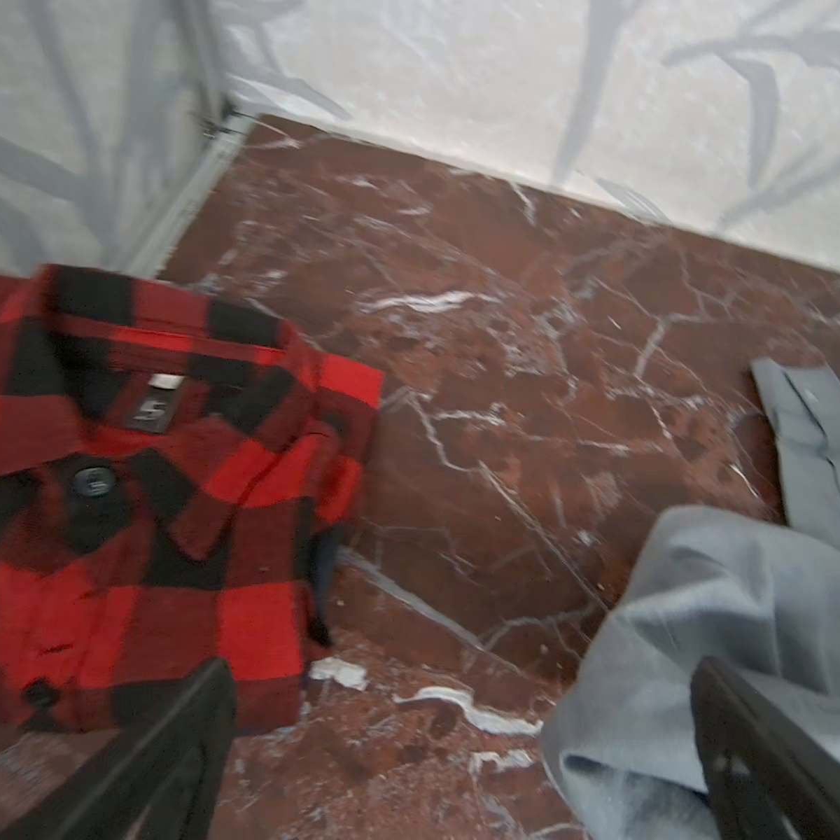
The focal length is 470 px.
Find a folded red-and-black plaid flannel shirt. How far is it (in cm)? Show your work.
Pixel: (50, 508)
Opposite edges: (62, 731), (95, 269)
Size in pixels = √((95 − 62)² + (731 − 269)²) = 463 px
Real size ≈ 21.0 cm
Distance = focal length × real size ÷ size in pixels = 470 × 21.0 ÷ 463 = 21.3 cm
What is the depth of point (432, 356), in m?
0.394
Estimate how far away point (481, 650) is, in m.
0.293
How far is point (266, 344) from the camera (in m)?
0.272
